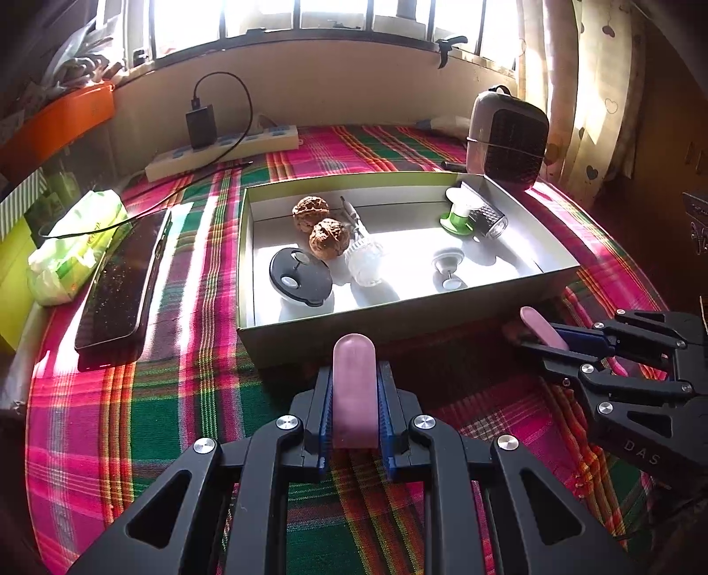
Camera distance of the box seen at 398,310?
12.7 cm
Which object has the greater depth, the pink bar seen at 354,376 or pixel 559,231?
pixel 559,231
What depth does the camera see pixel 538,438 at?
11.4 cm
What's the depth of pixel 152,148 in this frame?
36.1 cm
Where along the depth axis is pixel 295,268, counting from the camera?
15.8 cm
Which is the more distant of pixel 500,236 and pixel 155,258?
pixel 500,236
How far apart are the pink bar seen at 354,376 and pixel 152,148 in real space, point to point?
57.1 cm
How far off is pixel 340,165 from whoever took this picture?
31.0 cm
